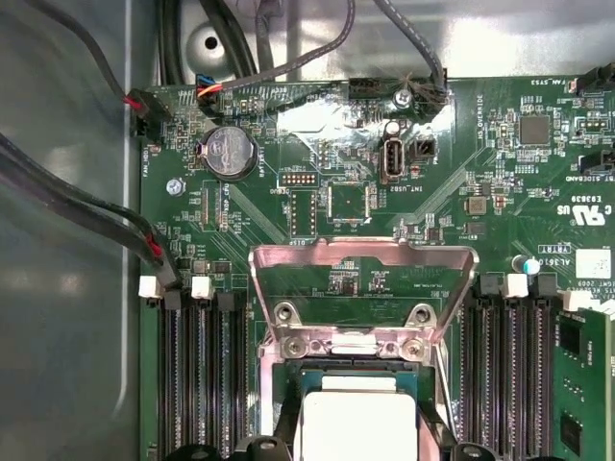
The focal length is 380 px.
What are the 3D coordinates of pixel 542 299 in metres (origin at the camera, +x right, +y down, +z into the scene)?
(0.095, 0.026, 0.153)

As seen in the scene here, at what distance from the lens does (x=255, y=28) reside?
160mm

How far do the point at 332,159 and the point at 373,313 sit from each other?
0.213 ft

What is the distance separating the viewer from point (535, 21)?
0.15 metres

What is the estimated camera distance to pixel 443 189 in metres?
0.15

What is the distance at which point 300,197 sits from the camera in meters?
0.15

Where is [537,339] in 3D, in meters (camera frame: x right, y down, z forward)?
(0.095, 0.043, 0.157)

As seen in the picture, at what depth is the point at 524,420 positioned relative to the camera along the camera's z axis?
0.16 metres

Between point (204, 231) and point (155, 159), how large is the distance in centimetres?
3.5

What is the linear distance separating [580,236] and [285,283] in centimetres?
12.2

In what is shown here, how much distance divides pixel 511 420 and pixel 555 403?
0.02m

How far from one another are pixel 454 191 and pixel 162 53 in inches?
5.22

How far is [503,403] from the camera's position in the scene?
158 millimetres

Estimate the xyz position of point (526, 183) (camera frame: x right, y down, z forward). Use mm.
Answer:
(88, -21, 153)

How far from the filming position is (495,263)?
0.15m

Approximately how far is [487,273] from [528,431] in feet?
0.23

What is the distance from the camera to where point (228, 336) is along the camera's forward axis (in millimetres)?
156

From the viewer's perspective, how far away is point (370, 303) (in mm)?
157
